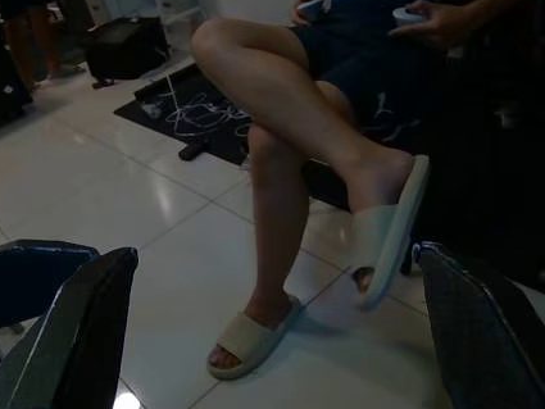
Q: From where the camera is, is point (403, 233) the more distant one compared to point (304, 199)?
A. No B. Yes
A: A. No
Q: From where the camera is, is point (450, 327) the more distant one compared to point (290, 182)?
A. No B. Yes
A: A. No
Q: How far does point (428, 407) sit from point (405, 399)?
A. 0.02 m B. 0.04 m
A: B. 0.04 m
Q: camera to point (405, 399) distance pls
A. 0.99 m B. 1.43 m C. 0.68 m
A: A. 0.99 m
